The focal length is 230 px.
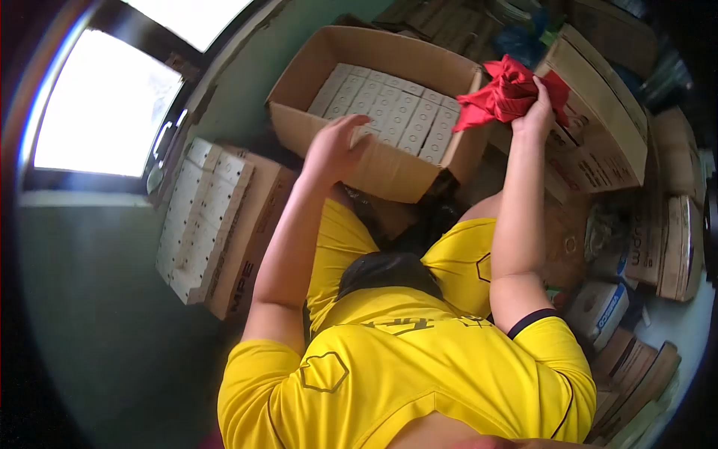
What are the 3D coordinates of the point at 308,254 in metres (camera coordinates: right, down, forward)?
(-0.105, 0.040, 0.373)

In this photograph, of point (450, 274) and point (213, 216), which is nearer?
point (450, 274)

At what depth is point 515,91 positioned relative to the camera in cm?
26.7

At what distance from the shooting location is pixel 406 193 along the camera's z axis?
1.714ft

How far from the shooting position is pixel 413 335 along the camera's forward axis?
26.0 centimetres

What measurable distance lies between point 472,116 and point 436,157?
0.679 feet

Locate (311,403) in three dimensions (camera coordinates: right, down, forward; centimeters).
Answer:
(-5.4, 15.7, 16.0)

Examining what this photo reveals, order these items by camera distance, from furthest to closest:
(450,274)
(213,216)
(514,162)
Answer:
(213,216), (450,274), (514,162)

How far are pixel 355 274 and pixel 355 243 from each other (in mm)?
85

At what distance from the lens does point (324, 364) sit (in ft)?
0.684

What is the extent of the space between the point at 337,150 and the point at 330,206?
0.188 meters

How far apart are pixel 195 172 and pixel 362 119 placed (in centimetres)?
45.3

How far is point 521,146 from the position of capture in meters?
0.305

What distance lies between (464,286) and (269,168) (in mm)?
506

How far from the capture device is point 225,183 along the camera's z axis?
491 millimetres

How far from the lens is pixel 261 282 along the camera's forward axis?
1.143 ft

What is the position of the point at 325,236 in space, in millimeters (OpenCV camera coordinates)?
(-104, 13, 507)

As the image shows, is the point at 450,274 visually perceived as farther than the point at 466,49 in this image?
No

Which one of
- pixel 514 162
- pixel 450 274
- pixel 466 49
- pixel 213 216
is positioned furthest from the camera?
pixel 466 49

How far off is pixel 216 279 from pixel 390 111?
0.707 meters

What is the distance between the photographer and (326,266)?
0.497m

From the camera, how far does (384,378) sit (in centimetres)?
19.7
